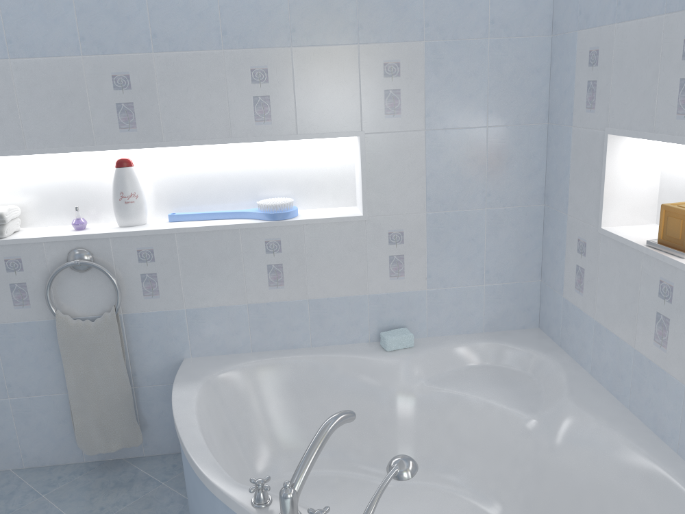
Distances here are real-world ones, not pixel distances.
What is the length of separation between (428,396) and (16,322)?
1.67 meters

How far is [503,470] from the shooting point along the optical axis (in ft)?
7.21

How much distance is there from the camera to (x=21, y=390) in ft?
8.26

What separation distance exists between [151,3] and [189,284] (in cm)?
106

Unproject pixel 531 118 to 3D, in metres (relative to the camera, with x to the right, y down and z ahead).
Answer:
(0.76, -0.55, 2.44)

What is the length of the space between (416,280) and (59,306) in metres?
1.46

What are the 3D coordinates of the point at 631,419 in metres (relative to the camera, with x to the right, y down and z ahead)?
(0.93, 0.52, 1.95)

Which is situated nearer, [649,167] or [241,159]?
[649,167]

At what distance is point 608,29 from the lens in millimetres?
1958

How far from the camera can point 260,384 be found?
249cm

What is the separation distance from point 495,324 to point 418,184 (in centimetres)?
72

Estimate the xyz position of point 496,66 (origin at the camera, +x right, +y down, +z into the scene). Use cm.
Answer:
(60, -74, 237)

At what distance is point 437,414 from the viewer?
7.81ft

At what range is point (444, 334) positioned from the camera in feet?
8.70

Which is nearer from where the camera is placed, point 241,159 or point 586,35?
point 586,35

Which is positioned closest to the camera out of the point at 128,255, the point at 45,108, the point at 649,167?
the point at 649,167

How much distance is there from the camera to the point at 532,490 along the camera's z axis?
205 cm

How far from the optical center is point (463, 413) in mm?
2331

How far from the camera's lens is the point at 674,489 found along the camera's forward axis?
165 cm

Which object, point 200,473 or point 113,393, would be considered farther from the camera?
point 113,393

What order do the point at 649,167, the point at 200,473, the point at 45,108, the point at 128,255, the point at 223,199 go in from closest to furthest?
the point at 200,473 < the point at 649,167 < the point at 45,108 < the point at 128,255 < the point at 223,199

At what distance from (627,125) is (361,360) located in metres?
1.31

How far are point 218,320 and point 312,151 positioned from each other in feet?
2.66
